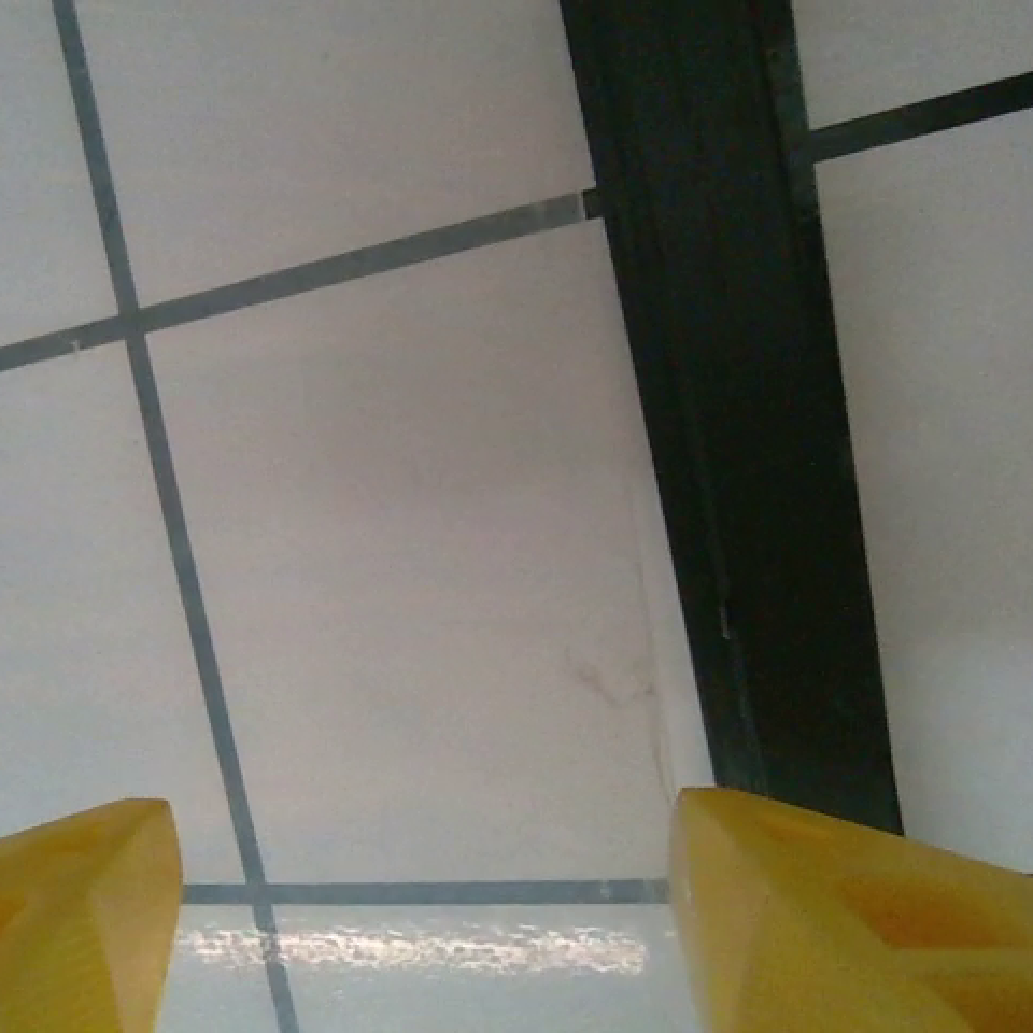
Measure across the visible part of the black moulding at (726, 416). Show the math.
Real size ≈ 2.5 cm
Endpoints: (648, 428), (844, 399)
Size in pixels = √((844 − 648)² + (428 − 399)²) = 198 px
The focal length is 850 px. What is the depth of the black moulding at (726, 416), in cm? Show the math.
Depth = focal length × real size ÷ size in pixels = 850 × 2.5 ÷ 198 = 10.7 cm
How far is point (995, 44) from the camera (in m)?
0.099
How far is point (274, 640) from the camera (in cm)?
14.0
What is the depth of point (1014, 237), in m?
0.101
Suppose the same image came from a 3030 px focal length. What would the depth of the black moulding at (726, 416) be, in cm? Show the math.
Depth = focal length × real size ÷ size in pixels = 3030 × 2.5 ÷ 198 = 38.3 cm
